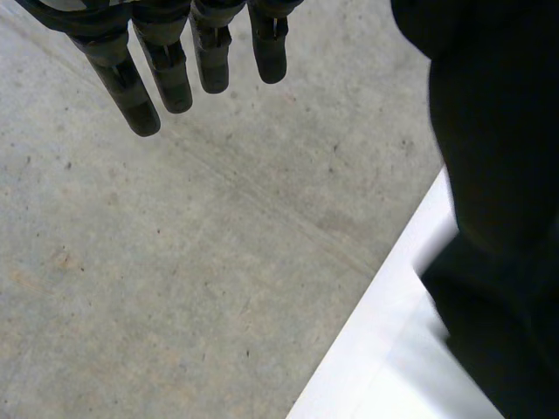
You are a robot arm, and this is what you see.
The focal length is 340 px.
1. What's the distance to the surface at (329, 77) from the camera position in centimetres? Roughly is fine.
58cm.
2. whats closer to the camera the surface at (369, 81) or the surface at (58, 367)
The surface at (58, 367).
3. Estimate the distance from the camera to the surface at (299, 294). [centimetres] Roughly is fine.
53cm.
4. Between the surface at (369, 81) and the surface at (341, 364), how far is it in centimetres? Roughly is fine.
45cm.
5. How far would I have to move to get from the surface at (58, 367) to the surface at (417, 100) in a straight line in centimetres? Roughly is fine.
70cm.
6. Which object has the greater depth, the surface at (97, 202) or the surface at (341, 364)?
The surface at (97, 202).
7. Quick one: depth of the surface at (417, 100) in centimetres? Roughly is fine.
59cm.
